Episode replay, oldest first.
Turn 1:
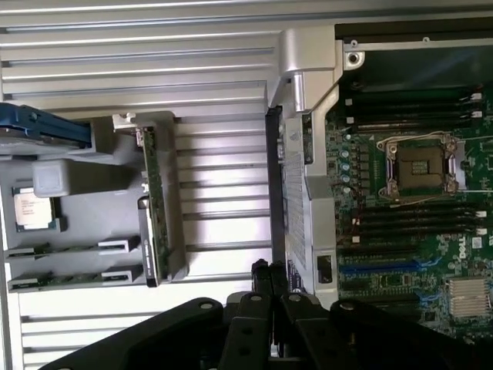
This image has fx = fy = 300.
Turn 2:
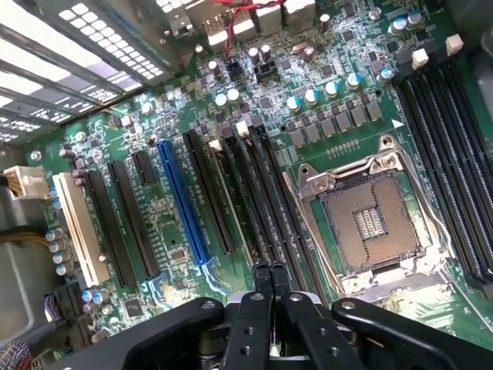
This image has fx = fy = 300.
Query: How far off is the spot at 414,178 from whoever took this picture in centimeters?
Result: 19.0
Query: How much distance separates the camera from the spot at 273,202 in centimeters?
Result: 20.6
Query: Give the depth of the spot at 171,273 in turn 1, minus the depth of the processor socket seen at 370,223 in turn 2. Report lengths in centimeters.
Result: 14.0
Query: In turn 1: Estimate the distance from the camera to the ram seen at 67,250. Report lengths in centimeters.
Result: 36.4
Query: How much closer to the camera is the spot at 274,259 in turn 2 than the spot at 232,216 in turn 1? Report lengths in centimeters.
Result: 17.0
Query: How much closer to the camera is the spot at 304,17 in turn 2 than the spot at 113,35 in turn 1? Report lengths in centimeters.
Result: 18.1
